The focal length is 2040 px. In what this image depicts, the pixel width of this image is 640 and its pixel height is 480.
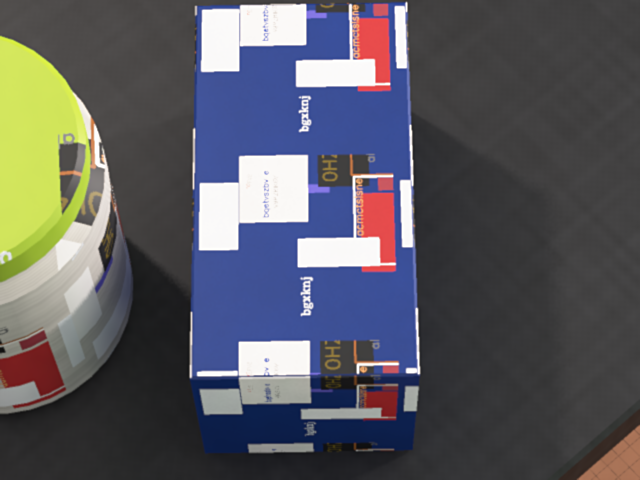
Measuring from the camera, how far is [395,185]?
0.626 metres

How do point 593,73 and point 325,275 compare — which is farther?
point 593,73

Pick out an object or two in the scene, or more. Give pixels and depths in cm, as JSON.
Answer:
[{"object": "box", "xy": [303, 229], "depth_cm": 62.1}]

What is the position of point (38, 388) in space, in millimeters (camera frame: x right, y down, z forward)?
(-90, 48, 654)

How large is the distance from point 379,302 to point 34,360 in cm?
11.0

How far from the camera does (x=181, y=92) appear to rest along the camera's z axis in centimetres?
72.1

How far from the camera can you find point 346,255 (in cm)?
61.7

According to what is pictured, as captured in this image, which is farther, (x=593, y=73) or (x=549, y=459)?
(x=593, y=73)

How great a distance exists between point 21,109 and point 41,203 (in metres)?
0.031

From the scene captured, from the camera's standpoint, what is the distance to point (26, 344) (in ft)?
2.033

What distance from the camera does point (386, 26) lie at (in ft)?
2.130

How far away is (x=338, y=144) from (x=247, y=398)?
0.274 feet

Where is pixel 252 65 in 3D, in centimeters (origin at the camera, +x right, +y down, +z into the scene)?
(-2.1, -5.5, 64.4)

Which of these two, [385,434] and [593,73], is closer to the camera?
[385,434]

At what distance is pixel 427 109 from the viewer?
71.7 centimetres

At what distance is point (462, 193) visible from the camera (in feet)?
2.309

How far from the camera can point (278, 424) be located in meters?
0.640

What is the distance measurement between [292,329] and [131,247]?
10.8 centimetres
